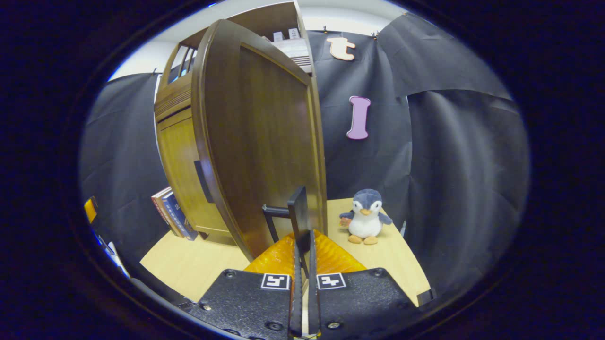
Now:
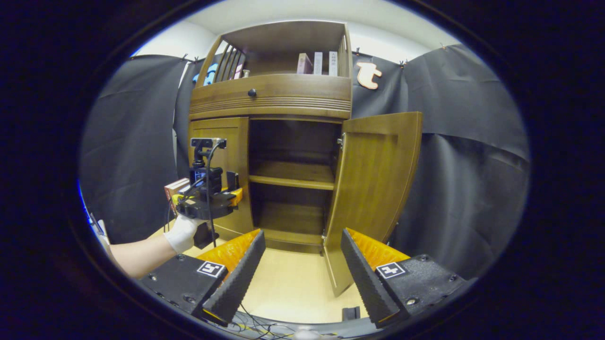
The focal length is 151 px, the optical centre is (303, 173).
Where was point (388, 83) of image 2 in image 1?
[364, 53]
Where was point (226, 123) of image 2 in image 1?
[184, 116]
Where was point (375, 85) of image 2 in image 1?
[351, 56]
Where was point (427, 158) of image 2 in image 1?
[427, 120]
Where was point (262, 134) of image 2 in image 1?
hidden
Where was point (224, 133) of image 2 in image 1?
[183, 126]
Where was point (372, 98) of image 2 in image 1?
[352, 68]
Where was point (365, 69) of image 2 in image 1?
[336, 43]
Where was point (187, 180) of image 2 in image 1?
[170, 187]
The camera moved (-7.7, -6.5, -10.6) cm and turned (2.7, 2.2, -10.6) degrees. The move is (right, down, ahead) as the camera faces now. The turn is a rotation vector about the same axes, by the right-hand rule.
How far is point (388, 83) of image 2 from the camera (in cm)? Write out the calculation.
In image 1: (364, 53)
Lens distortion: too large to triangulate
Depth ≈ 80.7 cm
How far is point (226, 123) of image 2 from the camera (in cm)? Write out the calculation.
In image 1: (184, 116)
Lens distortion: too large to triangulate
Depth ≈ 42.0 cm
